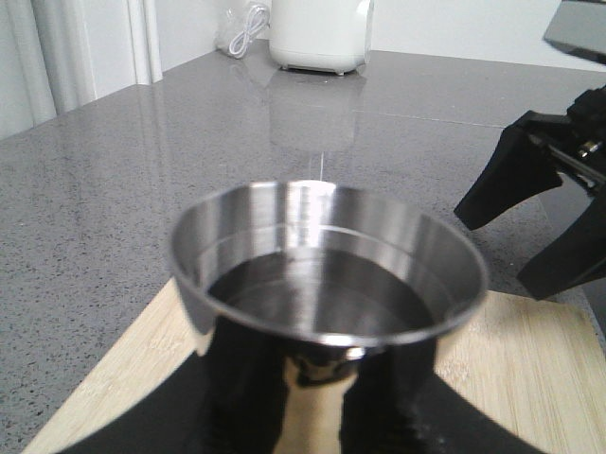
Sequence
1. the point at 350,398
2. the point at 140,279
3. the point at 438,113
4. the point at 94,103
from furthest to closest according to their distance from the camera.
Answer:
1. the point at 438,113
2. the point at 94,103
3. the point at 140,279
4. the point at 350,398

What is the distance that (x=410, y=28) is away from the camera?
4.024 feet

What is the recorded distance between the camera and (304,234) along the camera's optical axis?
0.132 meters

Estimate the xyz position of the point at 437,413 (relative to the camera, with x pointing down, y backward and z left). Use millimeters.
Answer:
(30, -69, -20)

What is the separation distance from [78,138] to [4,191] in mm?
150

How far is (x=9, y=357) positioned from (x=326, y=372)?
0.281 meters

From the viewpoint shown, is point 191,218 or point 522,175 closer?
point 191,218

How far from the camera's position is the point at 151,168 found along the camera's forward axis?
0.521 meters

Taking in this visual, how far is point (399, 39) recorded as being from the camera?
4.085 feet

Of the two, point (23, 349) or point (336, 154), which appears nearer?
point (23, 349)

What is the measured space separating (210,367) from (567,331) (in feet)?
0.961

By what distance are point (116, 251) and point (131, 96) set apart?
462 mm

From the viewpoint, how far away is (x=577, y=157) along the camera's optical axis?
0.295m

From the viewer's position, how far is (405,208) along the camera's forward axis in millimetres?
122

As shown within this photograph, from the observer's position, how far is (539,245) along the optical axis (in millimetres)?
426

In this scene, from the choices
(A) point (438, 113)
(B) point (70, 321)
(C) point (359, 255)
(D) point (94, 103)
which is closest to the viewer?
(C) point (359, 255)

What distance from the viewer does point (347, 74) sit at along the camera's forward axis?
1.001 metres

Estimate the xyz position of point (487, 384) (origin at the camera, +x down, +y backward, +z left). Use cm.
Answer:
(9.6, -25.6, -10.0)

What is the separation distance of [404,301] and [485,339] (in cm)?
19.5

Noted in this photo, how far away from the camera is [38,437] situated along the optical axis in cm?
21.3

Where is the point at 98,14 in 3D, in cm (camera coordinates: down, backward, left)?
(-28.9, -70.4, 30.7)

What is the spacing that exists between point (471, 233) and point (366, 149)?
218 millimetres

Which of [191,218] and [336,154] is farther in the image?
[336,154]
